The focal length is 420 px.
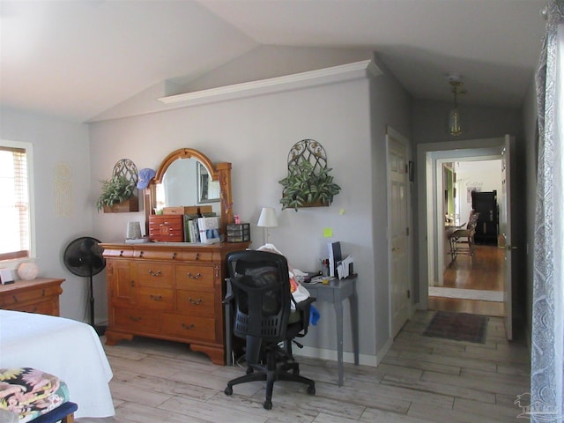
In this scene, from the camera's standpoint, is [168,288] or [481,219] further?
[481,219]

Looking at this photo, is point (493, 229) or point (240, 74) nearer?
point (240, 74)

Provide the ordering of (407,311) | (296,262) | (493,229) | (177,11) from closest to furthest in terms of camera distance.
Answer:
(177,11)
(296,262)
(407,311)
(493,229)

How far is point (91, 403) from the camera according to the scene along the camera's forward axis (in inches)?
95.1

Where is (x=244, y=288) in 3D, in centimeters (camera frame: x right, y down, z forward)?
(-26, 53, 286)

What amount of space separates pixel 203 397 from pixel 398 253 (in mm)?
2406

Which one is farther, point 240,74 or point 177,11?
point 240,74

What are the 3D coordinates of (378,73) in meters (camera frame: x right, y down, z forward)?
(0.81, -1.16, 3.49)

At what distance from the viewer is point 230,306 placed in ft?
11.3

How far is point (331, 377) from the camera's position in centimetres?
325

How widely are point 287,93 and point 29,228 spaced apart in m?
2.88

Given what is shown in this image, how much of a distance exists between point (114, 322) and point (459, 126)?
406 centimetres

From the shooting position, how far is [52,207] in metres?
4.38

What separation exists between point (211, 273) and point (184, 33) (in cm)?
203

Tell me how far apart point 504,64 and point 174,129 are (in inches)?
119

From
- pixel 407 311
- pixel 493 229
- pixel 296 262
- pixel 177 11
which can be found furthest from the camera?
pixel 493 229

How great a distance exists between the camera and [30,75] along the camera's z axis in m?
3.54

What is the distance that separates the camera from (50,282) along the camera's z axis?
3.80m

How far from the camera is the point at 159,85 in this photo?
13.9 ft

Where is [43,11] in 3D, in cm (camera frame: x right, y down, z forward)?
(-162, -136, 283)

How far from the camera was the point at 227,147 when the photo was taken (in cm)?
404

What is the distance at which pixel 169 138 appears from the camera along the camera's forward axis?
4.32m

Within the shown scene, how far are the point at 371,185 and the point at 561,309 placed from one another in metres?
1.94
